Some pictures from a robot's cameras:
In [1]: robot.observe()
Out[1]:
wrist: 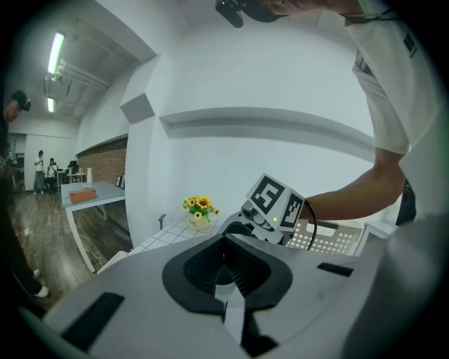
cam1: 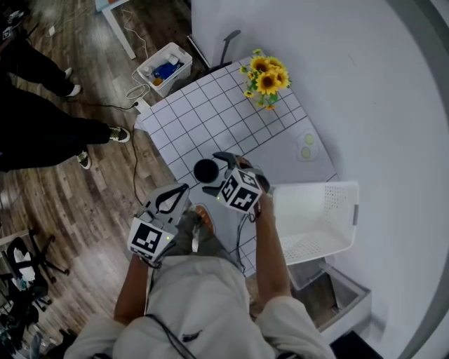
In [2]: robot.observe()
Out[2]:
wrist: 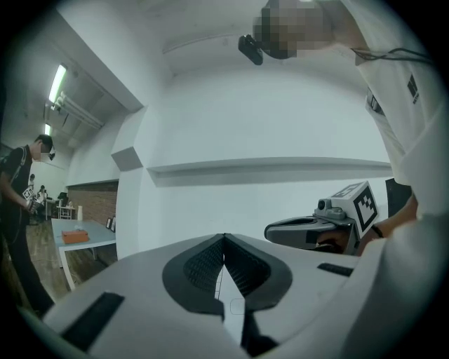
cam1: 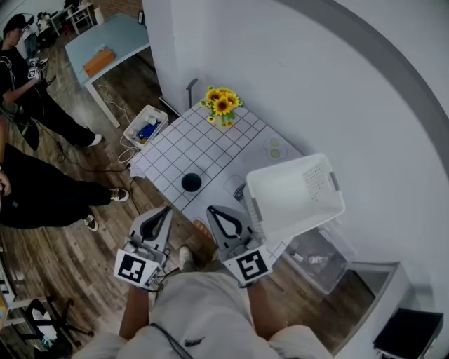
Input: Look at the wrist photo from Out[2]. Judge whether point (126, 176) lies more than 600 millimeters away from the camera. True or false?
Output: true
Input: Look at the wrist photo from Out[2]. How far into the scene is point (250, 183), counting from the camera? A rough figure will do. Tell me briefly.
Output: Looking through the camera, point (250, 183) is about 826 millimeters away.
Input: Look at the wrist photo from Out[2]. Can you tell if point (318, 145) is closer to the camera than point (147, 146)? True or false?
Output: true
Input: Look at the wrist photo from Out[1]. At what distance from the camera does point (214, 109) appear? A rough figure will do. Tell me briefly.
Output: Point (214, 109) appears at a camera distance of 645 millimeters.
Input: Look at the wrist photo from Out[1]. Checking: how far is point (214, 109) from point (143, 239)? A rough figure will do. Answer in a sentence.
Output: The direct distance between point (214, 109) and point (143, 239) works out to 1360 millimeters.
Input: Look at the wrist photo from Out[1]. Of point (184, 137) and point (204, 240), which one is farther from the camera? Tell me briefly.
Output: For point (204, 240) versus point (184, 137), the deeper object is point (184, 137).
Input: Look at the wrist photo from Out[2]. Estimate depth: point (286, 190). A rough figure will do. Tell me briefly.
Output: The range from the camera to point (286, 190) is 762 millimeters.
